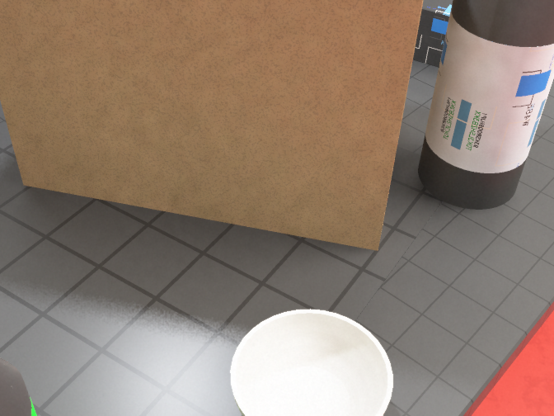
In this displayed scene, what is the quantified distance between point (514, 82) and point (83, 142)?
329mm

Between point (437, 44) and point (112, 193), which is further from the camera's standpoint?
point (437, 44)

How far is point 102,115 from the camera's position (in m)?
0.536

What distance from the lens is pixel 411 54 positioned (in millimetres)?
443

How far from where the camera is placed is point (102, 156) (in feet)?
1.848

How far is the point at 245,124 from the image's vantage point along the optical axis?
1.672 ft

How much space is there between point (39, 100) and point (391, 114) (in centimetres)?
26.3

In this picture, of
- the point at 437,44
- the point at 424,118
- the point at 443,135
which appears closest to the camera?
the point at 443,135

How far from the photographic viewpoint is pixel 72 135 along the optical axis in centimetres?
55.6

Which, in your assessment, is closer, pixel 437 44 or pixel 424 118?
pixel 424 118

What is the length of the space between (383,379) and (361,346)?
3.0 centimetres

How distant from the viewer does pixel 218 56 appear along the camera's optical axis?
1.567ft

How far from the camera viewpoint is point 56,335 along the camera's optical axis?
0.493 metres

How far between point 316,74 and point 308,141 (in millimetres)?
55

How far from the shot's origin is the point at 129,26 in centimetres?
47.9

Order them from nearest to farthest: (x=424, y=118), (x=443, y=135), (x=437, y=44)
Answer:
(x=443, y=135), (x=424, y=118), (x=437, y=44)

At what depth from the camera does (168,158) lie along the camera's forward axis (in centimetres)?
54.8

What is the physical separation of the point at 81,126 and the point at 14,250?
10.7 centimetres

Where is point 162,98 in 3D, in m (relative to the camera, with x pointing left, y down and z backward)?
(0.081, -0.078, -0.512)

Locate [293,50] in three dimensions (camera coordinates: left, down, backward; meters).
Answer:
(-0.010, -0.102, -0.461)

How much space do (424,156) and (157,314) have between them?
0.264m

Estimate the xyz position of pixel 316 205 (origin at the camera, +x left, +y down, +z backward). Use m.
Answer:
(-0.031, -0.002, -0.545)
